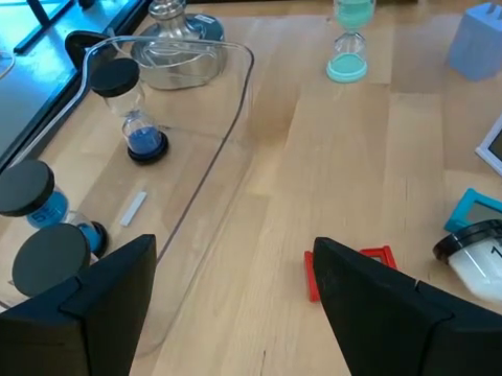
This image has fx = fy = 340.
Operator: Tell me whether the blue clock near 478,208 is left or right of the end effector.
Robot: Right.
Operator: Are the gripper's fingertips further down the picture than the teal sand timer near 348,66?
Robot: Yes.
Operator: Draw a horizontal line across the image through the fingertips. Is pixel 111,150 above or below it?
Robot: Above.
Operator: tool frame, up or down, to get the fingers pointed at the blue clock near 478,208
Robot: Down.
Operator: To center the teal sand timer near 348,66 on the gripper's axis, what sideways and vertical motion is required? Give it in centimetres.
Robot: 15.4 centimetres right / 5.9 centimetres up.
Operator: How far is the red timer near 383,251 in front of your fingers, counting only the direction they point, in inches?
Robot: 4.9 inches.
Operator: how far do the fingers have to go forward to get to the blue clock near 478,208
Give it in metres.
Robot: 0.139 metres.
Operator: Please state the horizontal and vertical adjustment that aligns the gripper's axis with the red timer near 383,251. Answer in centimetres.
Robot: 12.5 centimetres right / 7.2 centimetres down.
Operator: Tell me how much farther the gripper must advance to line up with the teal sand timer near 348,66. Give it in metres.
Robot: 0.307 metres.
